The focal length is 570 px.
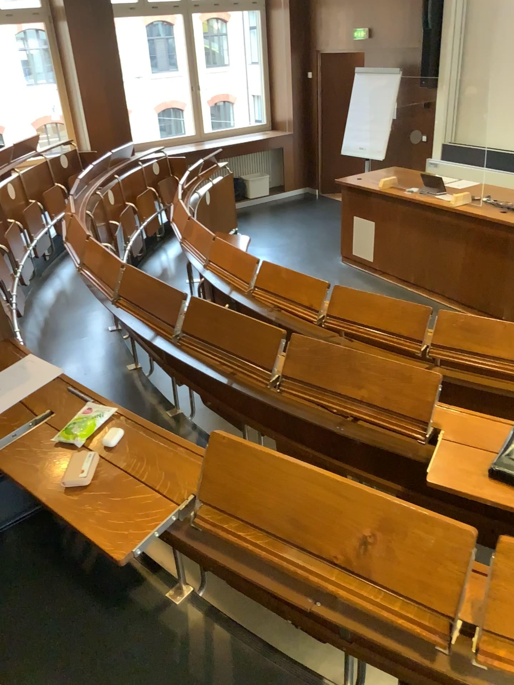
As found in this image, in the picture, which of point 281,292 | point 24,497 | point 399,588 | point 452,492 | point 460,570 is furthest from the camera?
point 281,292

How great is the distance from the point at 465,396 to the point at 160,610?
1.33m

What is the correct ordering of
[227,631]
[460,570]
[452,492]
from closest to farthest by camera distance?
[460,570] < [452,492] < [227,631]

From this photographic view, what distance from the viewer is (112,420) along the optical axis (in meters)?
1.58

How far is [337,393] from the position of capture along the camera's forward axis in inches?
77.5

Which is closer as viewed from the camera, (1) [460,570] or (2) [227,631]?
(1) [460,570]

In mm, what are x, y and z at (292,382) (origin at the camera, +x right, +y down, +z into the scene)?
(131, 173, 2078)

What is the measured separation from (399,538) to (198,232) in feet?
10.8

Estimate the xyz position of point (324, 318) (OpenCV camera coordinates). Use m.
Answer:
(0.35, -0.09, 2.95)

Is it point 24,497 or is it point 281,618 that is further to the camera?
point 24,497

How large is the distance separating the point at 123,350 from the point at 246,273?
3.81 feet

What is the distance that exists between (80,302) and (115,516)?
3.76 metres

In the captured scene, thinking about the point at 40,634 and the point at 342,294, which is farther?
the point at 342,294

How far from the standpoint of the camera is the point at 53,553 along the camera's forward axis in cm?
216

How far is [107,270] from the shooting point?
119 inches

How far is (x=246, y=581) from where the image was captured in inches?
50.6

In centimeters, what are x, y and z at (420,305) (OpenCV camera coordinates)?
(77, -14, 268)

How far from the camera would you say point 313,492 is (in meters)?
1.11

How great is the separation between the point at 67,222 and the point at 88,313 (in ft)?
2.84

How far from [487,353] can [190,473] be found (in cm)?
160

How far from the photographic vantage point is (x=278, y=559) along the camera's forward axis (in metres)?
1.15

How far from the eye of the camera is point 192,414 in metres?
3.37

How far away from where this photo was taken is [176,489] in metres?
1.34
